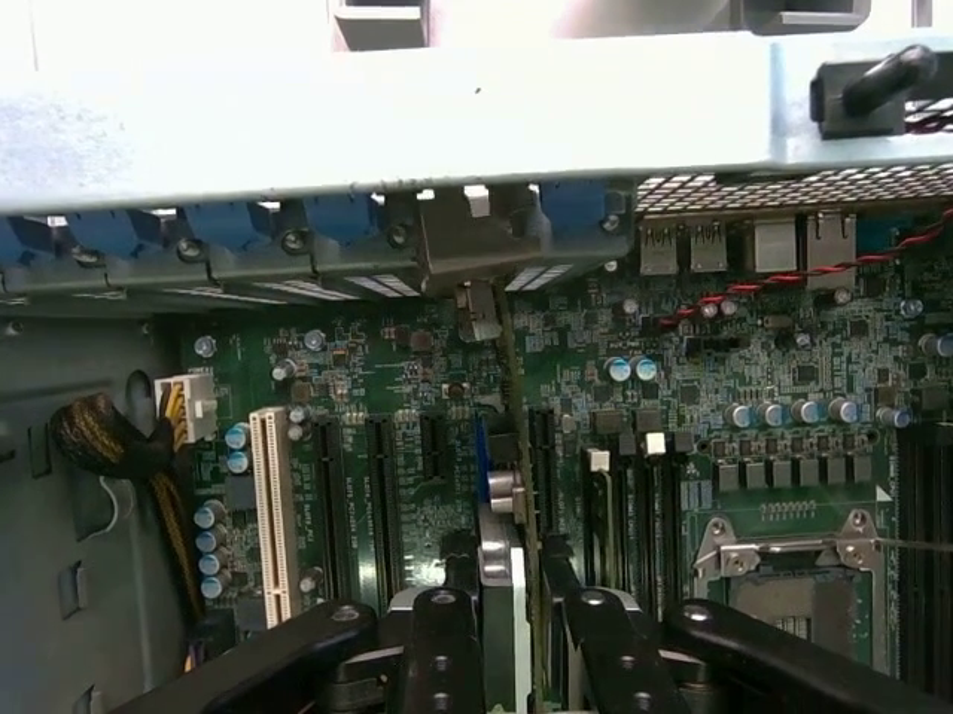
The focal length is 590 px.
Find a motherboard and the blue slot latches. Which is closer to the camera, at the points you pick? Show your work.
Motherboard: pixel (745, 371), depth ≈ 22.4 cm
Blue slot latches: pixel (224, 229), depth ≈ 10.2 cm
Depths: 10.2 < 22.4
Closer to the camera: blue slot latches
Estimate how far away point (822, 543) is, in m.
0.223
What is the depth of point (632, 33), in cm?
23.1
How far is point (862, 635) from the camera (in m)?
0.230
